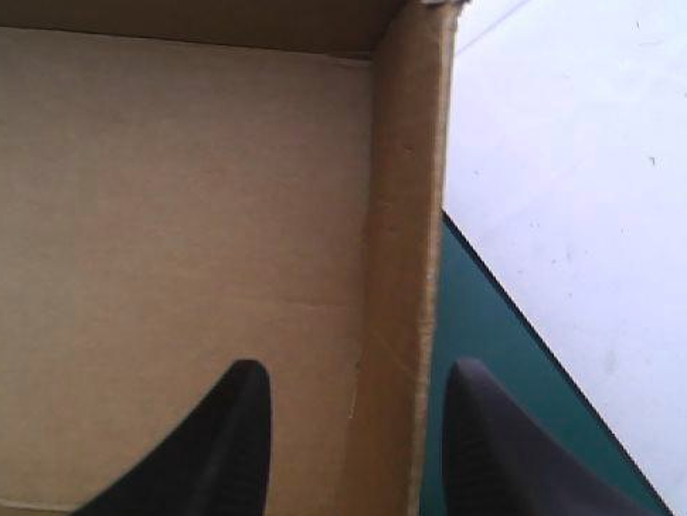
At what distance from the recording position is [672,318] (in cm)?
28.4

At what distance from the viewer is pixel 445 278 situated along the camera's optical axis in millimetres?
271

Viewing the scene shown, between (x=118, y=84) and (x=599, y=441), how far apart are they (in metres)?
0.227

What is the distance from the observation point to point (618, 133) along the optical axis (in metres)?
0.281

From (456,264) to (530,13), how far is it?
0.346 ft

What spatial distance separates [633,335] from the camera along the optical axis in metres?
0.284

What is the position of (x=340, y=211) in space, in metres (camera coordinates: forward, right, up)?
(0.257, -0.001, 0.017)

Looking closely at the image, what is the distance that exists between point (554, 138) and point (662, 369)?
102 mm

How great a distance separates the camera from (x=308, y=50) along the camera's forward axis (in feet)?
0.827

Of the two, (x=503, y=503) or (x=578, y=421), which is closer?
(x=503, y=503)

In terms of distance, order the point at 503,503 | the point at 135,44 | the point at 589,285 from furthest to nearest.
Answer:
the point at 589,285 > the point at 135,44 > the point at 503,503

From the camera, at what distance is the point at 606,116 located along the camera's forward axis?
28.0 centimetres

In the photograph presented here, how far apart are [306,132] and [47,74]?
0.315 ft

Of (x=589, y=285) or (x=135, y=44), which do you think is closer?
(x=135, y=44)

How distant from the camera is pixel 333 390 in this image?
26.0cm

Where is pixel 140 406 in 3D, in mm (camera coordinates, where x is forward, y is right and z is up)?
(258, -74, -54)

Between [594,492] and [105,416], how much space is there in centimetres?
21.3

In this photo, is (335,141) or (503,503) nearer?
(503,503)

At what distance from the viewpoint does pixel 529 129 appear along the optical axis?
0.917 ft

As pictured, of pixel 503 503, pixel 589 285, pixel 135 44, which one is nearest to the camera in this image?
pixel 503 503

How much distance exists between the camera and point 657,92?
11.04 inches

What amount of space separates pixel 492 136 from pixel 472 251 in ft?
0.155

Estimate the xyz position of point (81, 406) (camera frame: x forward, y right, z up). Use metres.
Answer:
(0.258, -0.095, -0.053)
